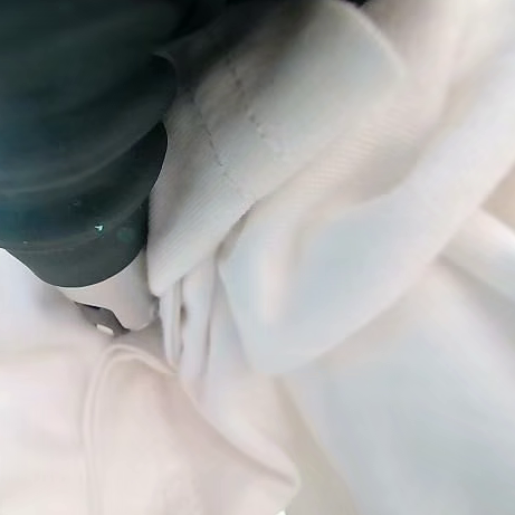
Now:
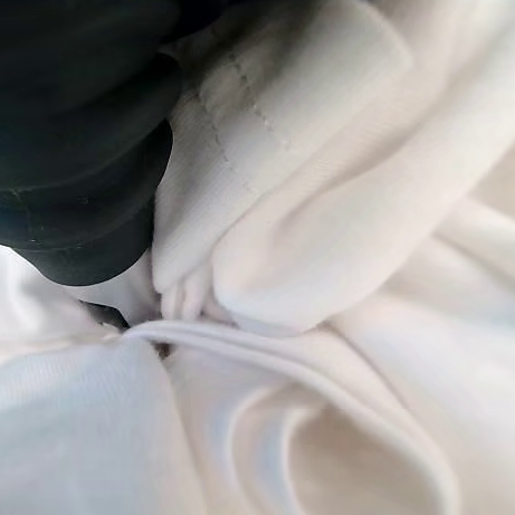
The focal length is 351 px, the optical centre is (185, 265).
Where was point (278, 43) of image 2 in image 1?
moved
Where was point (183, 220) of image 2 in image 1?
moved
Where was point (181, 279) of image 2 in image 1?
moved
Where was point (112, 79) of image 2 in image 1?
on the gripper
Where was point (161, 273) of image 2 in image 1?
moved
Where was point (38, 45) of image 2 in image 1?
on the gripper
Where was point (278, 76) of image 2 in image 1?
moved
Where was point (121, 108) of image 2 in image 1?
on the gripper
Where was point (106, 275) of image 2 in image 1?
on the gripper
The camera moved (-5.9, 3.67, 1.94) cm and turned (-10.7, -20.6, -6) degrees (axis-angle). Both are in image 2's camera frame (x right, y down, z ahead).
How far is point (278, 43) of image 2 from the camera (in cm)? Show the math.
Same point in image 1: it moved, so can't triangulate
Estimated depth: about 7.1 cm
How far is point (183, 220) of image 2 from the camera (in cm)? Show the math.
Same point in image 1: it moved, so can't triangulate
Estimated depth: about 6.7 cm
